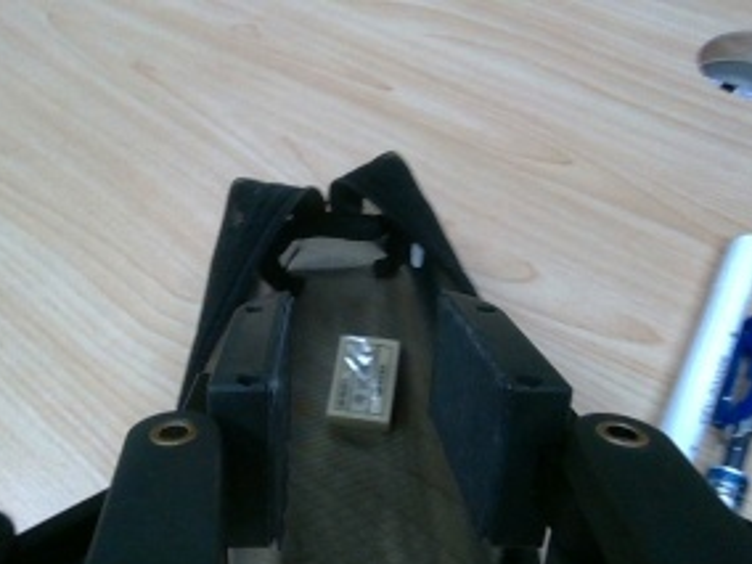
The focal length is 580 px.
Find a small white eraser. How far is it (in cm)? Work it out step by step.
Pixel: (364, 382)
Endpoints: (357, 427), (369, 338)
Size in pixels = sqrt((369 - 357)**2 + (427 - 338)**2) = 90 px
True size ~ 3.3 cm
Distance = focal length * true size / size in pixels = 580 * 3.3 / 90 = 21.3 cm
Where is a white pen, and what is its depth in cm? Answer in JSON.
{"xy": [687, 417], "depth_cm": 18.9}
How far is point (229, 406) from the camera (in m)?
0.075
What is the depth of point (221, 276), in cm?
17.0
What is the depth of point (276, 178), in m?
0.279
